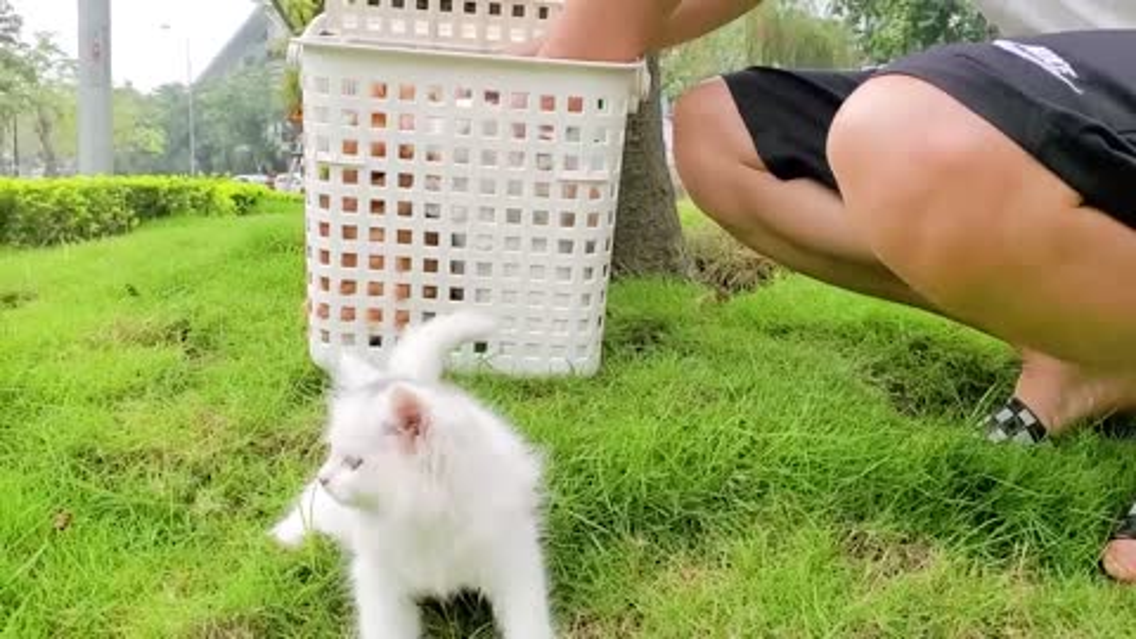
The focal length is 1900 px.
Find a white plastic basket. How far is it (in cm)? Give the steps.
Pixel: (462, 199)
Edges: (304, 128), (609, 261)
Size in pixels = sqrt((609 - 304)**2 + (261 - 128)**2) = 333 px
Actual size ~ 37.0 cm
Distance = focal length * actual size / size in pixels = 1900 * 37.0 / 333 = 211.1 cm
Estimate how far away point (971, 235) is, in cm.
175.6
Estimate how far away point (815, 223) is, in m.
2.095
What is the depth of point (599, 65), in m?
2.042
